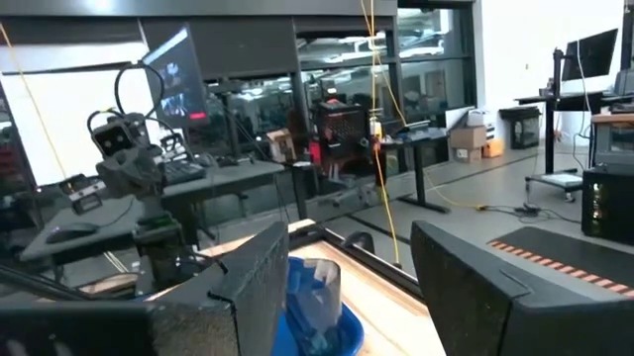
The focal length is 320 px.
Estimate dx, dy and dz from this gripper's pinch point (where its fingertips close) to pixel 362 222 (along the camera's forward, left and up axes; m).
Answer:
(3.115, -0.381, -0.423)

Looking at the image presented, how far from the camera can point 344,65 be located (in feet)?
13.948

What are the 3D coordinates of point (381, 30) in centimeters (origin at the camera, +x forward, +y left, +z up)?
(446.3, -82.1, 206.6)

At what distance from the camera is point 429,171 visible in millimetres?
4741

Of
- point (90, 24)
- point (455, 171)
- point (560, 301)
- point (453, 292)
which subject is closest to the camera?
point (560, 301)

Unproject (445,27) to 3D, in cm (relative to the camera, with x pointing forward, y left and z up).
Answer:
(502.4, -192.4, 237.9)

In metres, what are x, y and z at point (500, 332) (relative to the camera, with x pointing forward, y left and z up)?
(0.061, -0.034, -0.030)

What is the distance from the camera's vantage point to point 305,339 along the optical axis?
409mm

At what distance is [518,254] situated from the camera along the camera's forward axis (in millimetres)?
2193

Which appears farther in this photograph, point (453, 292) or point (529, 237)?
point (529, 237)

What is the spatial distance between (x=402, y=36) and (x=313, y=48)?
1492 millimetres

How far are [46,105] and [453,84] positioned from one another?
524.5 cm

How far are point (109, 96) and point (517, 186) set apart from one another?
4.238 meters

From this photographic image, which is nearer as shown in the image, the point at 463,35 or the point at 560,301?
the point at 560,301

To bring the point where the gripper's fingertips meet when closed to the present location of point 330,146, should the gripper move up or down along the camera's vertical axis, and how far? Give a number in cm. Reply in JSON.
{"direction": "up", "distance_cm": 24.9}

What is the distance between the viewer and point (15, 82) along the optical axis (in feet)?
8.282

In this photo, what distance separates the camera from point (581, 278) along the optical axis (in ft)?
5.887

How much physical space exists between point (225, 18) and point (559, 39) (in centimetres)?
423.7

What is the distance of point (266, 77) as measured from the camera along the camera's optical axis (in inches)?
147.38

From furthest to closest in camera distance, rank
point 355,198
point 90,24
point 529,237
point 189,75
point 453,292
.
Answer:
point 355,198
point 90,24
point 529,237
point 189,75
point 453,292

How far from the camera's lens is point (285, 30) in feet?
12.544

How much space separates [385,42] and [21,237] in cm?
471.5

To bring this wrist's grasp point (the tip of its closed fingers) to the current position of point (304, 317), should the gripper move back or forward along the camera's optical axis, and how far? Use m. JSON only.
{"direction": "forward", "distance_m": 0.288}

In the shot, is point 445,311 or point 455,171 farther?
point 455,171

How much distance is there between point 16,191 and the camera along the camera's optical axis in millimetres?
2883

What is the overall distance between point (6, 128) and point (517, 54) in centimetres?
602.5

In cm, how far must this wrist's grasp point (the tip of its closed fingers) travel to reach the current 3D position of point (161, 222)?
65.2
